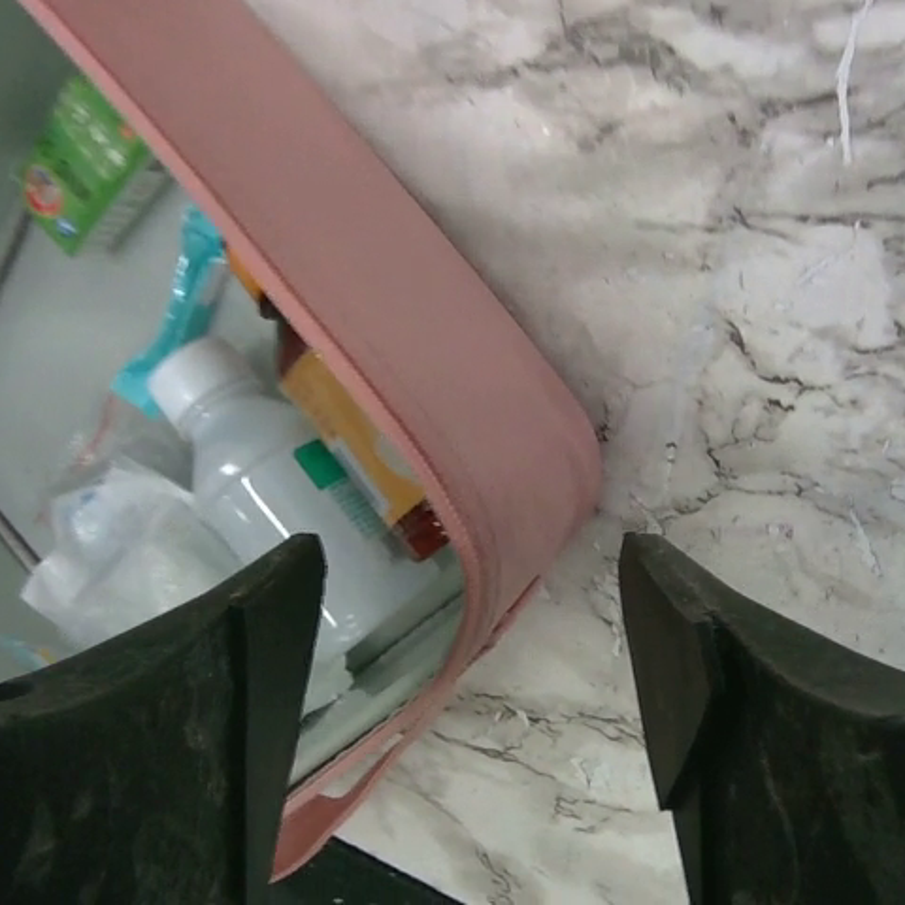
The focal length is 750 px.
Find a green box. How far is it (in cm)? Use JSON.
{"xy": [93, 178], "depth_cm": 22.3}
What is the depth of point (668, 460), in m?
0.211
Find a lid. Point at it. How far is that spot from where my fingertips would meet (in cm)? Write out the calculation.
Where the fingertips would meet: at (471, 547), depth ≈ 14.9 cm
Lid: at (206, 366), depth ≈ 21.7 cm
Ahead = object depth - fingertip depth = 21.7 - 14.9 = 6.8 cm
Right of the fingertips ≈ -8.1 cm
Down from the fingertips ≈ -4.4 cm
Distance = √(ahead² + right² + down²) = √(6.8² + (-8.1)² + (-4.4)²) = 11.5 cm
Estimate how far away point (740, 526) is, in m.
0.208
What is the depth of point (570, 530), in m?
0.203
